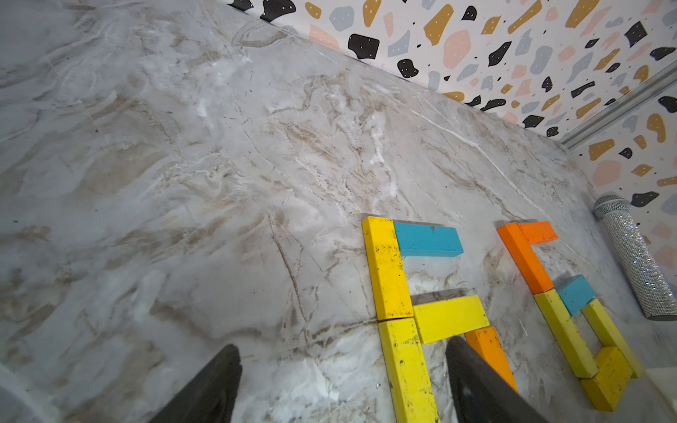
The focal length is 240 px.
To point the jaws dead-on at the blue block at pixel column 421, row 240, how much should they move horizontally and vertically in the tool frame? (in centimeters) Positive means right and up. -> 9.2, -4.3
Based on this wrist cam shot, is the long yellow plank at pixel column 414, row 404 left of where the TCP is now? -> No
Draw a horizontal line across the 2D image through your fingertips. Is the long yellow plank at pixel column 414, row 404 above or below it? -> Below
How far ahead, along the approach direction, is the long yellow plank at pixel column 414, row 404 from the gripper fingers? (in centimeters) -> 3.5
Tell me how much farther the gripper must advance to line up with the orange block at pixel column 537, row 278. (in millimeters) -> 176
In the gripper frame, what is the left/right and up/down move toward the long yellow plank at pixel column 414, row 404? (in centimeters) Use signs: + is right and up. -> 5.8, -10.3
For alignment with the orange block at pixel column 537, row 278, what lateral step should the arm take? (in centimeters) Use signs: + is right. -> 25.8
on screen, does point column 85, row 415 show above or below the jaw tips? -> Below
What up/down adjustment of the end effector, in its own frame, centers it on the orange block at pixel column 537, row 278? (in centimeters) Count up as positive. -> -11.1
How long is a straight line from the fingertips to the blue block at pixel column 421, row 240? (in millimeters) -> 182
